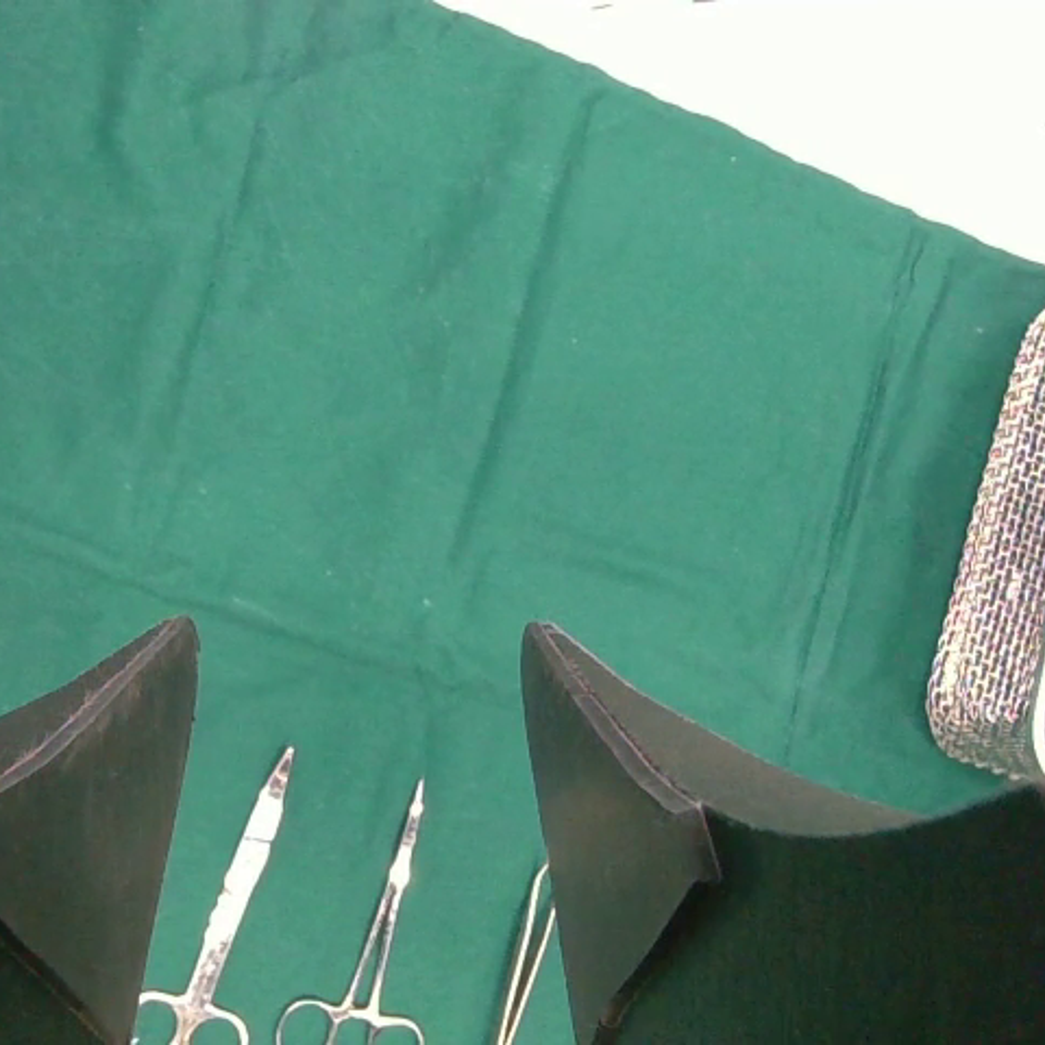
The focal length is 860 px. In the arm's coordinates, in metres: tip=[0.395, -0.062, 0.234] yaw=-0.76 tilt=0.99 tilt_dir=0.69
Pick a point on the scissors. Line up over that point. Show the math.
Scissors: pixel (349, 1011)
Where the gripper would land: (287, 633)
Offset right in the picture ≈ 0.028 m
Offset up in the picture ≈ -0.156 m
Picture right, in the arm's axes = (cos(yaw), sin(yaw)) = (cos(-0.76), sin(-0.76)) = (0.725, -0.689)
Picture up, in the arm's axes = (-sin(yaw), cos(yaw)) = (0.689, 0.725)
Move = offset right × picture right + offset up × picture up = 0.028 × (0.725, -0.689) + (-0.156) × (0.689, 0.725) = (-0.087, -0.132) m
New position = tip + move = (0.395, -0.062) + (-0.087, -0.132) = (0.308, -0.194) m
Distance to move = √((-0.087)² + (-0.132)²) = 0.158 m
Lined up to begin with (within 0.02 m)? 0.158 ≥ 0.02, so no
